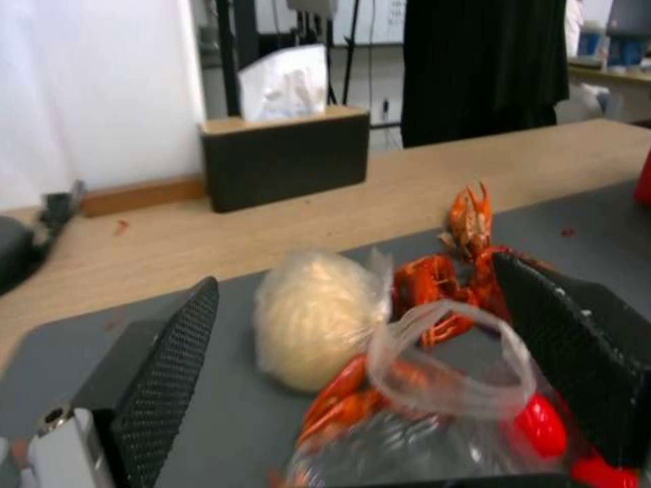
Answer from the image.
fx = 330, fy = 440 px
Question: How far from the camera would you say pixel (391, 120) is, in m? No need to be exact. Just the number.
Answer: 2.57

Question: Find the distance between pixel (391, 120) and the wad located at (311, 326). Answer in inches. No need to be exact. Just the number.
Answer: 99

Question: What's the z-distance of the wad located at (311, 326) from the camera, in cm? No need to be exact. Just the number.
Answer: 21

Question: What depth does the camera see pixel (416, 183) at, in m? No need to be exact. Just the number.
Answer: 0.49

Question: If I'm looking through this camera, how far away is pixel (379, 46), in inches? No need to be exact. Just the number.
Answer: 93

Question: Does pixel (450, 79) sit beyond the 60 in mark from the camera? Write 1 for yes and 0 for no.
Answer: 0

